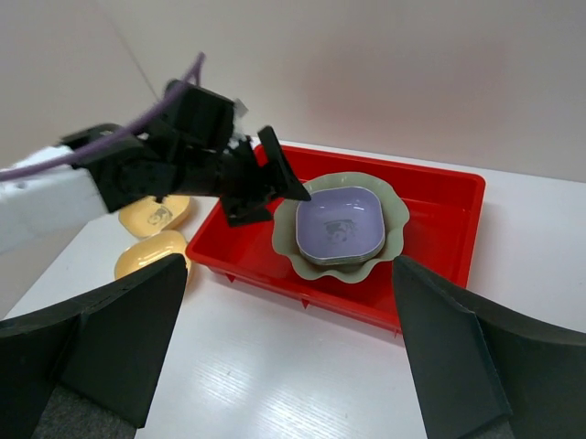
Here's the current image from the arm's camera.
Looking through the camera, the point at (141, 392) is about 11 cm away.
The point at (476, 213) is at a depth of 54 cm.
Checking the point at (324, 373) against the point at (49, 81), the one with less depth is the point at (324, 373).
The image puts the point at (345, 140) at a depth of 78 cm.
The point at (141, 392) and the point at (288, 57) sit about 67 cm from each other.
Measured from the camera, the point at (288, 57) is 67 cm away.
Going straight from the point at (324, 373) to the point at (345, 140) covers 48 cm.
